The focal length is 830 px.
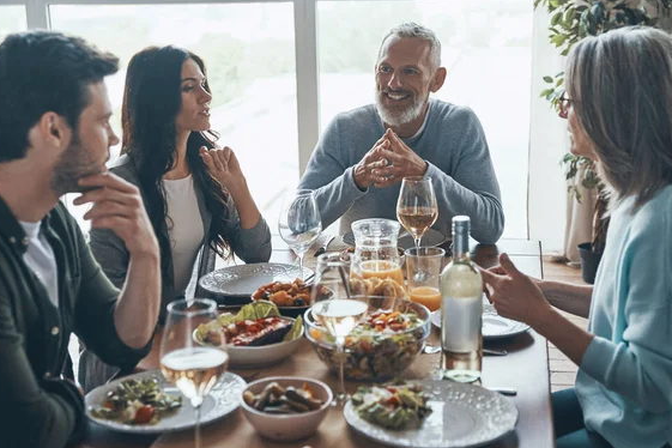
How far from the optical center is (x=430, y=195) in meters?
1.91

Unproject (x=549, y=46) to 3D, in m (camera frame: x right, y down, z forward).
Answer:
(1.11, -0.93, 4.32)

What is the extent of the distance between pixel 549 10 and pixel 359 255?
2.61 metres

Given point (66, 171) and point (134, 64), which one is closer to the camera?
point (66, 171)

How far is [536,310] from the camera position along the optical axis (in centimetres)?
146

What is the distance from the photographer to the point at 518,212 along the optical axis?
4755 millimetres

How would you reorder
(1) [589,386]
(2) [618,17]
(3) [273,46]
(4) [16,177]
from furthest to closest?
(3) [273,46], (2) [618,17], (1) [589,386], (4) [16,177]

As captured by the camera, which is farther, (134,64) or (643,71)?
(134,64)

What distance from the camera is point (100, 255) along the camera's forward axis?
2016 millimetres

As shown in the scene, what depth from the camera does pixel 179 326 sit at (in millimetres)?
1046

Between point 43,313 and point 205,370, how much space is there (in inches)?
16.3

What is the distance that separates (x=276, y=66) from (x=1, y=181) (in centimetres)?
353

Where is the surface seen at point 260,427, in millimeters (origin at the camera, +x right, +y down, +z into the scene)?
(-107, 288, 1180)

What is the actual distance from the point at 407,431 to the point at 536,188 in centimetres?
352

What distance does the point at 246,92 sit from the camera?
4.86 m

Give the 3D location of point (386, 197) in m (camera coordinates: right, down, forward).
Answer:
(0.17, -0.09, 2.76)

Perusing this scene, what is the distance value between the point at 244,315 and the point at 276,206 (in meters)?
3.38

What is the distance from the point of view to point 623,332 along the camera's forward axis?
4.75ft

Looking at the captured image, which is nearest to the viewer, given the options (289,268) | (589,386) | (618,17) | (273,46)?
(589,386)

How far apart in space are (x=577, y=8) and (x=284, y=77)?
169cm

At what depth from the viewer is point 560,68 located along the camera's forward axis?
4293 millimetres

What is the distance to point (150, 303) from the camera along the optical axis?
1.51 m
